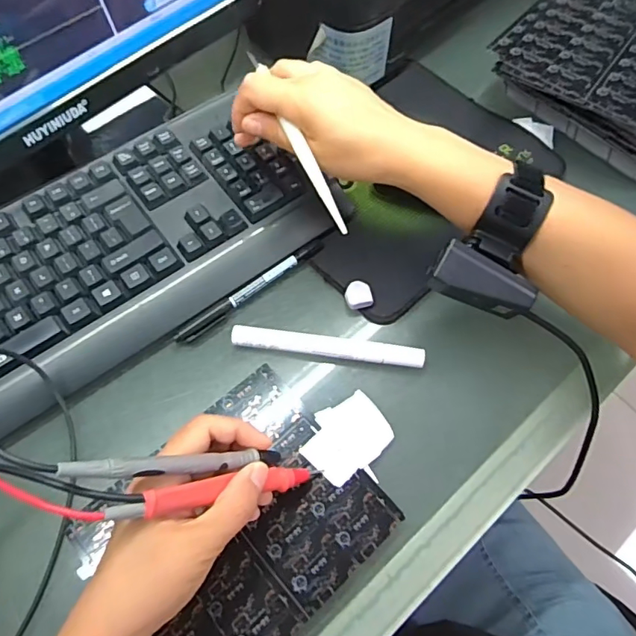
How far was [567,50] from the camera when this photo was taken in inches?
18.60

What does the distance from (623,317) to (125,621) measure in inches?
13.08

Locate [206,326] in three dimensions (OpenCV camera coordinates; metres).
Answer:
(-0.086, 0.007, 0.398)

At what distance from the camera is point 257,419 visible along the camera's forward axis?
36.3 centimetres

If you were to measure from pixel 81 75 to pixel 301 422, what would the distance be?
1.035 ft

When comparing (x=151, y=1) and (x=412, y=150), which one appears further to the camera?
(x=151, y=1)

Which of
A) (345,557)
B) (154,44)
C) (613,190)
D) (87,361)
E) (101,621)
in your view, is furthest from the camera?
(613,190)

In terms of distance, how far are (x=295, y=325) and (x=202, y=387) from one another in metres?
0.085

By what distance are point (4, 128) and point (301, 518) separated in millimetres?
352

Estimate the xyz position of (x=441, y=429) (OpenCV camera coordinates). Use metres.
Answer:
(0.090, 0.081, 0.373)

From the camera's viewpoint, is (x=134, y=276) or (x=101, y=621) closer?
(x=101, y=621)

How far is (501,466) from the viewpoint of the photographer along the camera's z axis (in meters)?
0.361

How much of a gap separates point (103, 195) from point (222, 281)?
0.390 feet

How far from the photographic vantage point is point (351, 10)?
432 mm

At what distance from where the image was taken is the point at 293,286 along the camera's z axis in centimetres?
42.2

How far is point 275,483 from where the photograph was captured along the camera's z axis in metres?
0.314

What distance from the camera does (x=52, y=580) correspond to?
12.69 inches

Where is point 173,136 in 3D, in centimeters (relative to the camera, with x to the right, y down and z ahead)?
(-12.4, -15.6, 44.1)

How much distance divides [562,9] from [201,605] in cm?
60.1

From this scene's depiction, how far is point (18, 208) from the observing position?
0.403 metres

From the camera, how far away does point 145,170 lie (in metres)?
0.423

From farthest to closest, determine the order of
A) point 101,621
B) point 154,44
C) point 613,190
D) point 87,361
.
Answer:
point 613,190 → point 154,44 → point 87,361 → point 101,621

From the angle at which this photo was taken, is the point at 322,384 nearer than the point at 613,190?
Yes
